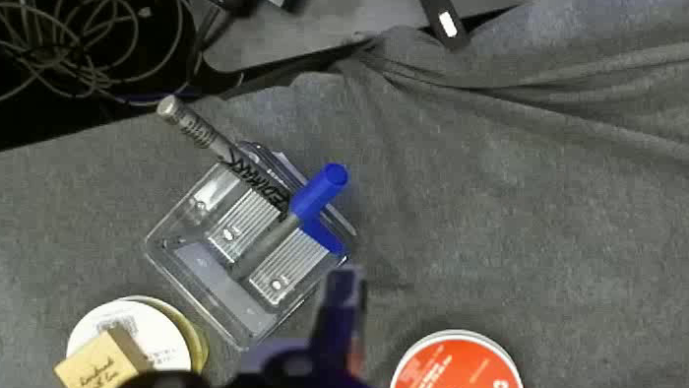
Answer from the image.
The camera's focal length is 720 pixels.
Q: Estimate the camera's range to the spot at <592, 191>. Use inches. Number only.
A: 20.7
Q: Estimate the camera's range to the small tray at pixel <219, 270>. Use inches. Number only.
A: 21.7
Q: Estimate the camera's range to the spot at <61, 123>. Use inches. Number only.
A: 61.3
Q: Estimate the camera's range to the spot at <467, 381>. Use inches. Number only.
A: 20.9
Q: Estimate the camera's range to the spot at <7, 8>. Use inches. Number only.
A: 61.2
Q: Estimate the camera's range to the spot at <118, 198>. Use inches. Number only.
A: 24.0
